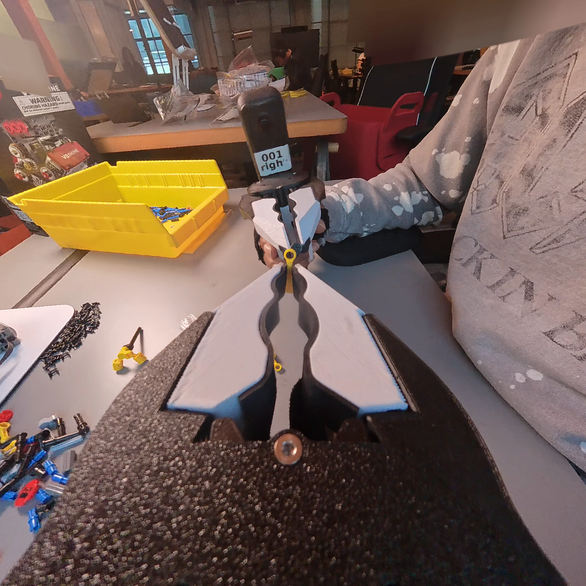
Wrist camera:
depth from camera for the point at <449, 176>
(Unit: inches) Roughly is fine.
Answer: 14 in
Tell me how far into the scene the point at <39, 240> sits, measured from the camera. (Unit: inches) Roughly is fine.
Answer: 20 in
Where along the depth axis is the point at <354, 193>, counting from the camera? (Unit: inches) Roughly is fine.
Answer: 15 in
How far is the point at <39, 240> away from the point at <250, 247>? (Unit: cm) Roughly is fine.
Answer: 46 cm
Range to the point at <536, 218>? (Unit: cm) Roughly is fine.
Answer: 20 cm
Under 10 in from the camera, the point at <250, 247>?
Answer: No
